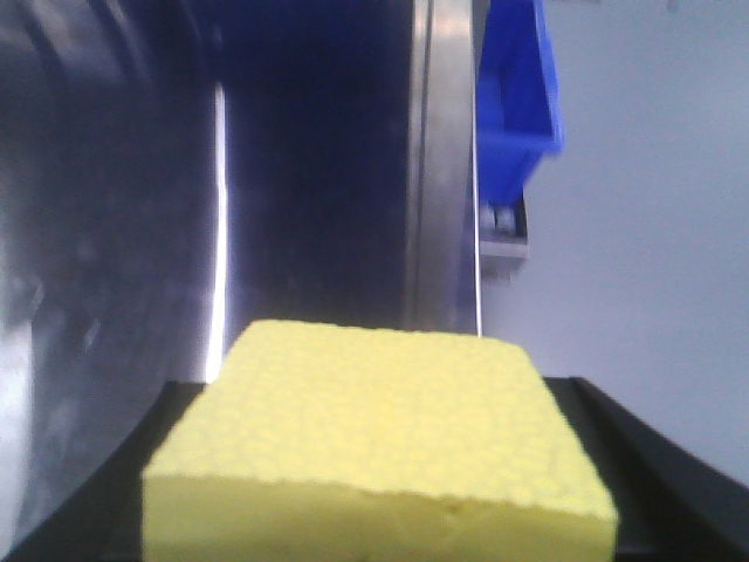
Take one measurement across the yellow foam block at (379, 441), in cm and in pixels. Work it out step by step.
Actual span ≈ 5.6 cm
Edges: (166, 441), (577, 441)
Apparent span = 577 - 166 = 411 px
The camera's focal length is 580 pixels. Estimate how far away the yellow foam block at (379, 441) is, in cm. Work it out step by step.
Depth = focal length × actual span / apparent span = 580 × 5.6 / 411 = 7.9 cm
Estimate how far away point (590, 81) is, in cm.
146.7
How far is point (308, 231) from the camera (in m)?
0.313
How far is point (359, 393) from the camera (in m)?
0.088
